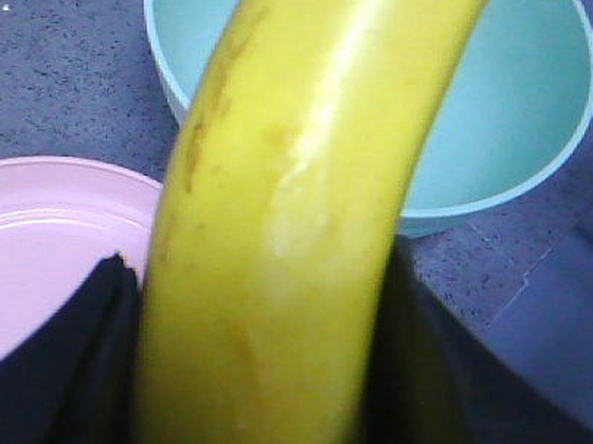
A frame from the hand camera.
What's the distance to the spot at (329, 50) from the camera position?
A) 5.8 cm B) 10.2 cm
B
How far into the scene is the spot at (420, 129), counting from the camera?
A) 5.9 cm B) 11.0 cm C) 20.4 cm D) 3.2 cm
B
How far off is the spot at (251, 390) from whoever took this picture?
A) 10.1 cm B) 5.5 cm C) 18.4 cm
A
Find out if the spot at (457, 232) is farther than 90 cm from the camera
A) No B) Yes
A
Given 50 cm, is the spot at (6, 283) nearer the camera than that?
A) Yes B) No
A
